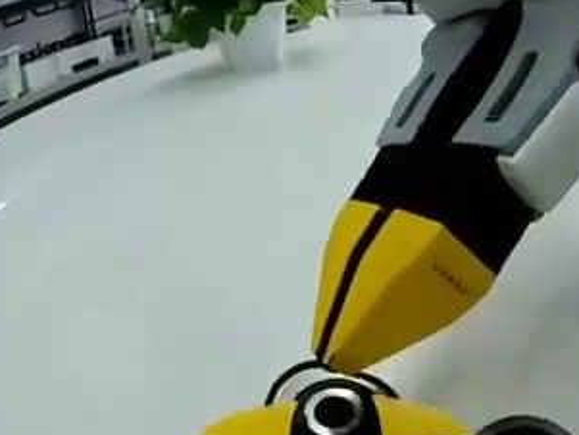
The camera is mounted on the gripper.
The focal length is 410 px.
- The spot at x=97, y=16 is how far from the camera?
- around 237 cm
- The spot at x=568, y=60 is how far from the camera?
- around 8 cm
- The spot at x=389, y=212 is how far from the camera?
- around 11 cm
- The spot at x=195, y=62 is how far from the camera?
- around 100 cm
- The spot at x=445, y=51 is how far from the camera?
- around 13 cm
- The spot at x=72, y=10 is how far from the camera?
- around 228 cm
